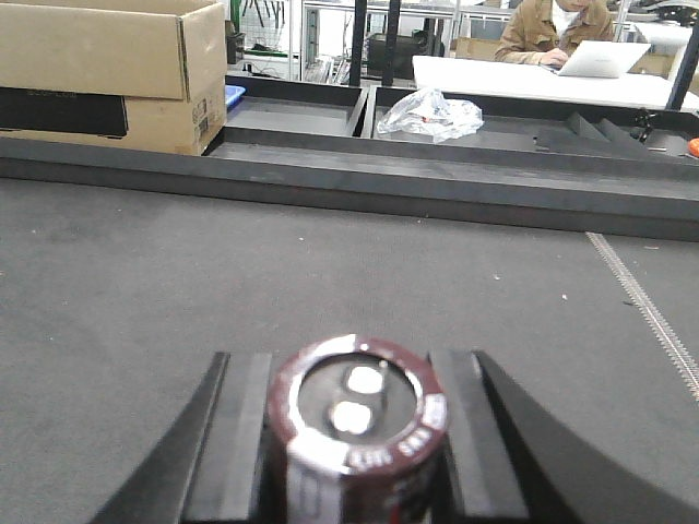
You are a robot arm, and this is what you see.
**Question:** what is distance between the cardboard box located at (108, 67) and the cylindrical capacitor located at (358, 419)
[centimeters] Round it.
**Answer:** ~95 centimeters

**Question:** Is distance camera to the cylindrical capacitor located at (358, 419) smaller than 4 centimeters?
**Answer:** no

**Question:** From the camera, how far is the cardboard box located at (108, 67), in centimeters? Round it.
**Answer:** ~89 centimeters

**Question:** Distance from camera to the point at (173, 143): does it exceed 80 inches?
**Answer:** no

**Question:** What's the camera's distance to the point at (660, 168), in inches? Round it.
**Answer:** ~45 inches

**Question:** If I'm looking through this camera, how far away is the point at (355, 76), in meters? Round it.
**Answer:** ~1.90 meters

